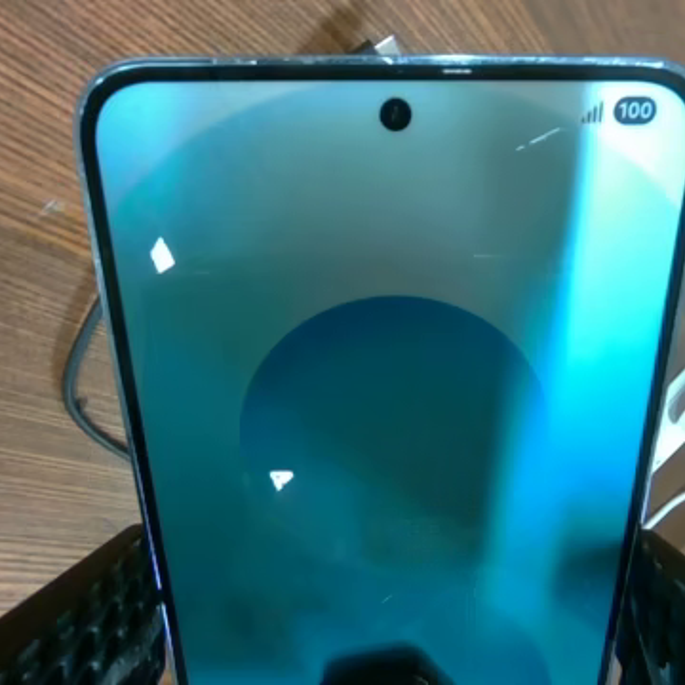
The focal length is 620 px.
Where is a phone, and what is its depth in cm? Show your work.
Location: (394, 225)
Endpoints: (117, 371), (663, 371)
Span in pixels = 663 − 117 = 546 px
Physical span ≈ 6.9 cm
Depth = focal length × physical span / span in pixels = 620 × 6.9 / 546 = 7.8 cm
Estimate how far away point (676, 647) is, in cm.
7.8
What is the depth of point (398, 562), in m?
0.087
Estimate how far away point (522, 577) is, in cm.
8.8
